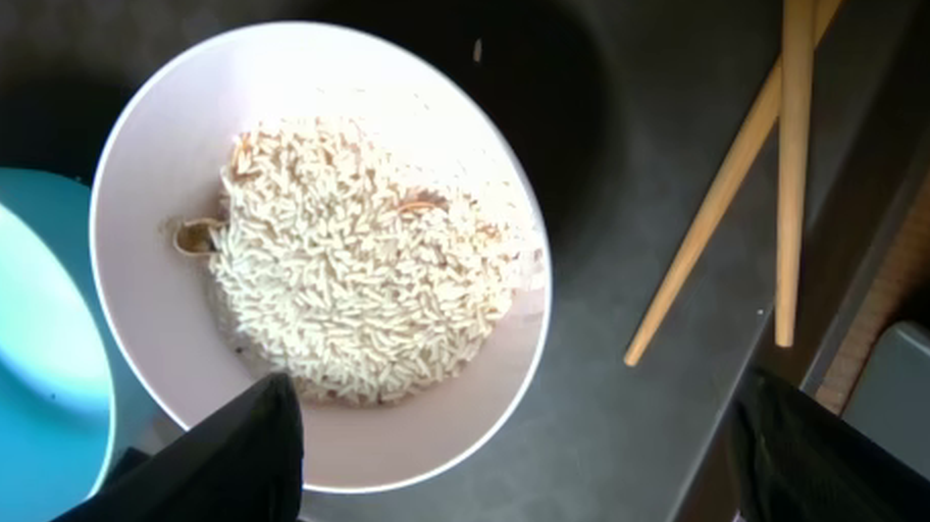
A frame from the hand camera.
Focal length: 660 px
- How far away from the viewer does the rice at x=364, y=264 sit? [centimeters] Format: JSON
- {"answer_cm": 19.2}
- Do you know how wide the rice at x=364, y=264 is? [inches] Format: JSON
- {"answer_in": 3.4}
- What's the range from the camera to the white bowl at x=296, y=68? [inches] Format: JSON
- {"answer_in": 7.0}
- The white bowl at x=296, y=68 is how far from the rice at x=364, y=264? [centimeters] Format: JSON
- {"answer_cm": 5.8}
